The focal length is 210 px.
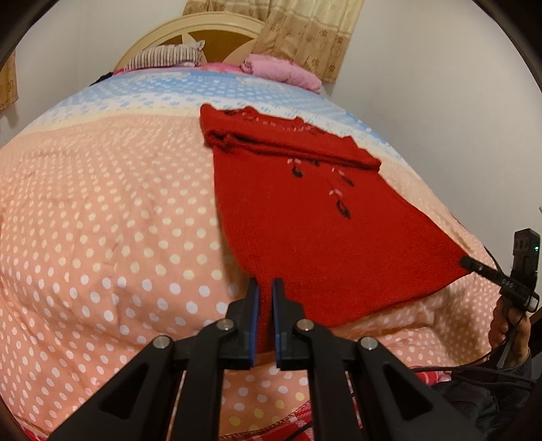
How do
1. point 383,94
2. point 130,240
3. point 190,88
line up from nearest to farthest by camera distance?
point 130,240, point 190,88, point 383,94

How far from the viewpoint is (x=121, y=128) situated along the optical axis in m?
0.302

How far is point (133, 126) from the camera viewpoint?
31.4 cm

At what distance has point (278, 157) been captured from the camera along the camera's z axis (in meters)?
0.311

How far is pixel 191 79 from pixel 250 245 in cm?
93.1

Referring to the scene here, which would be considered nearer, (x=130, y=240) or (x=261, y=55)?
(x=130, y=240)

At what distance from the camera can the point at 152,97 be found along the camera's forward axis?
437 mm

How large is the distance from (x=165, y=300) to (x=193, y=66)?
1578 millimetres

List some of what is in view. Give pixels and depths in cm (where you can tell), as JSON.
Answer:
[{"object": "striped pillow", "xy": [166, 56]}, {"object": "pink pillow", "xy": [284, 71], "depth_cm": 108.3}, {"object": "red knitted sweater", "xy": [305, 217], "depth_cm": 23.0}, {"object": "peach polka-dot bedspread", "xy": [101, 221], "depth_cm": 16.7}, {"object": "cream headboard", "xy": [203, 30]}]

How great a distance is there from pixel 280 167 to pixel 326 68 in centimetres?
187.8

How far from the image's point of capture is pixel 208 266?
0.168m

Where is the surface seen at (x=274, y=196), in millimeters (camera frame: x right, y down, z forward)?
(11, -42, 241)

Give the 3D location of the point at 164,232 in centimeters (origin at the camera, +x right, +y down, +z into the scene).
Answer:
(-9.2, 0.0, 17.7)

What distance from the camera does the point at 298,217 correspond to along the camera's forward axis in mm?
226

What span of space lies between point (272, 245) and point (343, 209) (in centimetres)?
13.1

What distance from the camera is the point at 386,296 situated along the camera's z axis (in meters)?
0.183

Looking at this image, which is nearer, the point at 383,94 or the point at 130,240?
the point at 130,240

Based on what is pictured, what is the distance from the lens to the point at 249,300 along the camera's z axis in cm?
10.0
